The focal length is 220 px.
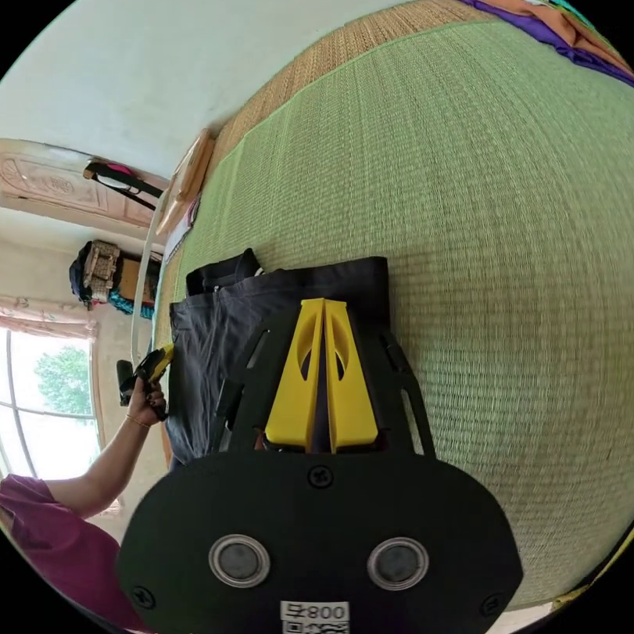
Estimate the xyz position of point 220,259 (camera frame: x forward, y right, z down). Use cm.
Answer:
(38.7, -18.3, -10.6)

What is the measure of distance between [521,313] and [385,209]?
0.133 metres

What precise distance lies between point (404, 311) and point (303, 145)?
0.275m

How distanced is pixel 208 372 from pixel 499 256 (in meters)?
0.392

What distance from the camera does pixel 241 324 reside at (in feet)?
0.933

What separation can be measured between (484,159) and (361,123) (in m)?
0.155

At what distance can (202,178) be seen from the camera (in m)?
0.579

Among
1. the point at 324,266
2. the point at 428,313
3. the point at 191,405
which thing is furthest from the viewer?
the point at 191,405

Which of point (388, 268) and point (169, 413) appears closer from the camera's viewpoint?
point (388, 268)

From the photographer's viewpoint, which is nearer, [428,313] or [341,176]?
[428,313]

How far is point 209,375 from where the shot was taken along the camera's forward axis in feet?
1.077

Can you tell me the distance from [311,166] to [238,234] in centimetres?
17.6

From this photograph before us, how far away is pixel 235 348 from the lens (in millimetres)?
292

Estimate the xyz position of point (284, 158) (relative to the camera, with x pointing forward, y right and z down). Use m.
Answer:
(0.279, -0.050, -0.238)

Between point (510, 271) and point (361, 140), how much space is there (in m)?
0.204

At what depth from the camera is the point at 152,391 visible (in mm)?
426

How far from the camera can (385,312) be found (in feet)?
0.492

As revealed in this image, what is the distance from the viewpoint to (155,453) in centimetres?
214.9

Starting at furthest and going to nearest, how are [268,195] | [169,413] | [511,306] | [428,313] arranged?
[169,413] > [268,195] > [428,313] > [511,306]

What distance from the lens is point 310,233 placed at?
0.229m

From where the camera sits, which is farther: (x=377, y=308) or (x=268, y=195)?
(x=268, y=195)

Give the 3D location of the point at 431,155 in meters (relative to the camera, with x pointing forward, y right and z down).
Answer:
(0.142, 0.098, -0.137)

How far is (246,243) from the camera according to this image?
0.326 metres
